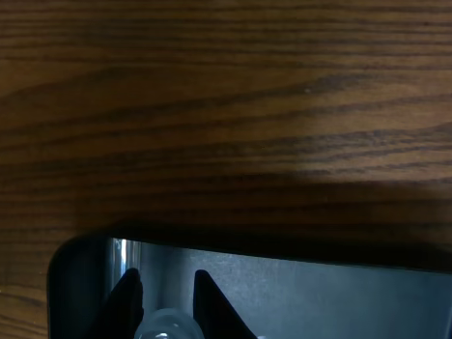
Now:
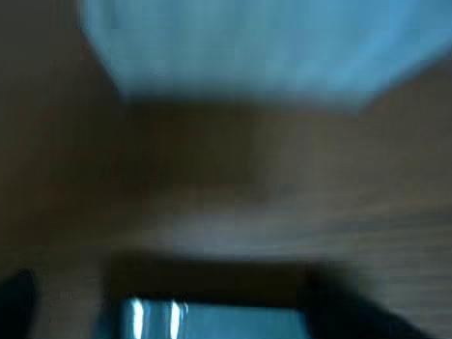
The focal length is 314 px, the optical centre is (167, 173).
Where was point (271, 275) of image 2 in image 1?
[334, 197]
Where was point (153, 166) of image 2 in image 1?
[150, 14]
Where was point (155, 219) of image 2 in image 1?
[152, 104]
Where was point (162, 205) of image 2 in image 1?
[164, 81]
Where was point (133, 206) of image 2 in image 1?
[119, 82]
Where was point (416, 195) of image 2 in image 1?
out of view
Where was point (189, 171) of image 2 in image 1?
[211, 22]
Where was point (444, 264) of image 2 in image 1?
out of view
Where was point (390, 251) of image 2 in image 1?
out of view
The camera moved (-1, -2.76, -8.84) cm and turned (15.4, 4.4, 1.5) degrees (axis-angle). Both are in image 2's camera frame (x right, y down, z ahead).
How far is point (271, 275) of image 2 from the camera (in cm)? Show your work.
Same point in image 1: (334, 197)
Lens distortion: small
With the camera's turn undone = (334, 197) rotated by (-15.4, -4.4, -1.5) degrees = (314, 279)
Disparity in x = 314 − 271 = 43 px
Pixels from centre = 314 − 167 = 147 px
Depth = (focal length × move right − pixels from centre × move ahead) / disparity = (314 × (-1) − 147 × (-8.84)) / 43 = (-314 − (-1299.48)) / 43 = 985.48 / 43 = 22.9 cm
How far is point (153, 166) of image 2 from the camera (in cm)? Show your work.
Same point in image 1: (150, 14)
Lens distortion: small
With the camera's turn undone = (150, 14) rotated by (-15.4, -4.4, -1.5) degrees = (125, 109)
Disparity in y = 109 − 166 = -57 px
Pixels from centre = 109 − 173 = -64 px
Depth = (focal length × move down − pixels from centre × move ahead) / disparity = (314 × (-2.76) − (-64) × (-8.84)) / (-57) = (-866.64 − 565.76) / (-57) = -1432.4 / (-57) = 25.1 cm
